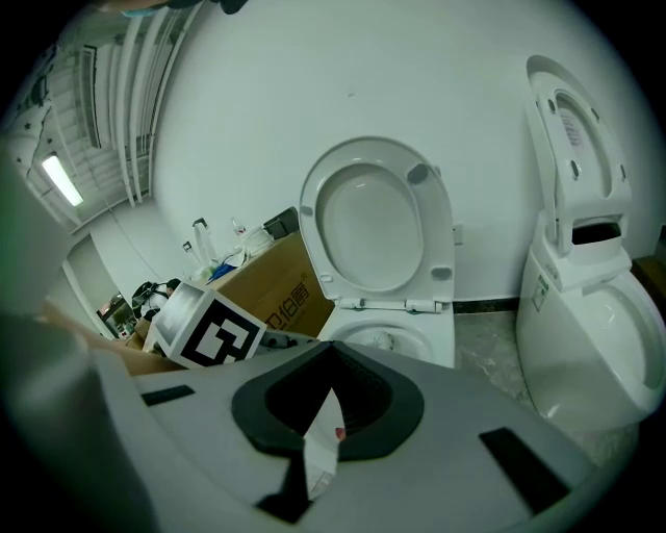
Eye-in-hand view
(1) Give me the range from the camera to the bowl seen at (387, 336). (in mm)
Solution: The camera is separated from the bowl seen at (387, 336) by 388 millimeters.
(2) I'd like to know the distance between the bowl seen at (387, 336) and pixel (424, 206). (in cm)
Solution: distance from the bowl seen at (387, 336) to pixel (424, 206) is roughly 33.0 centimeters
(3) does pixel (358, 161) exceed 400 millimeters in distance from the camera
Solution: No
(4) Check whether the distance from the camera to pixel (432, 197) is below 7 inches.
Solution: No
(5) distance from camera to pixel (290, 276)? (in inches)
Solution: In camera coordinates, pixel (290, 276) has a depth of 24.3 inches.
